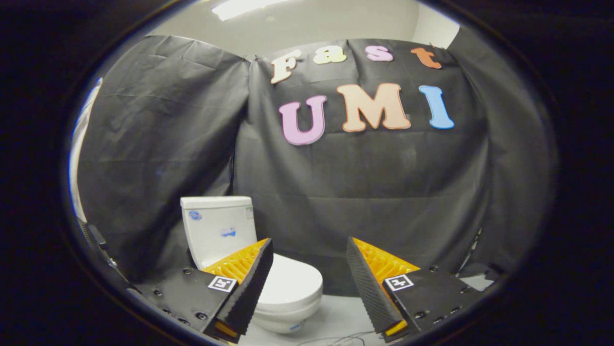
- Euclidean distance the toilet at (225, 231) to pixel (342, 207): 56.7 cm
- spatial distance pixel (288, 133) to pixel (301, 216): 52.5 cm
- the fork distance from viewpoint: not in frame
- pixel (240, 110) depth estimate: 99.1 cm
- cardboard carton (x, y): not in this picture
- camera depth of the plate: not in the image
